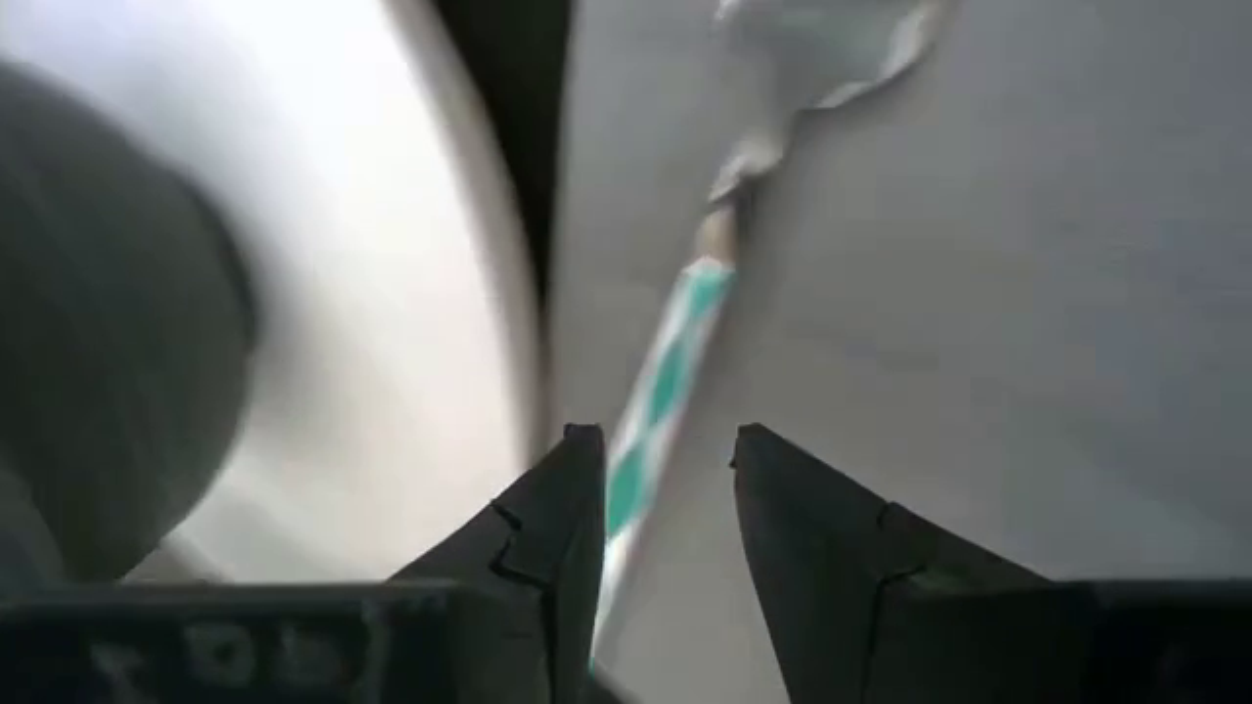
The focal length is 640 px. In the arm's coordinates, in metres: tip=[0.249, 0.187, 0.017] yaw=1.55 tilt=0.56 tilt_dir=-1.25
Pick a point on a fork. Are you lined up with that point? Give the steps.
Fork: at (673, 372)
Going straight down, the gripper lands at: (734, 392)
Offset right in the picture ≈ -0.013 m
Offset up in the picture ≈ 0.001 m
Picture right, in the arm's axes = (cos(yaw), sin(yaw)) = (cos(1.55), sin(1.55)) = (0.021, 1.000)
Picture up, in the arm's axes = (-sin(yaw), cos(yaw)) = (-1.000, 0.021)
Move = offset right × picture right + offset up × picture up = -0.013 × (0.021, 1.000) + 0.001 × (-1.000, 0.021) = (-0.001, -0.013) m
Goal = tip + move = (0.249, 0.187) + (-0.001, -0.013) = (0.248, 0.174) m
Length of the move = √((-0.001)² + (-0.013)²) = 0.013 m
Lined up (within 0.02 m)? 0.013 < 0.02, so yes
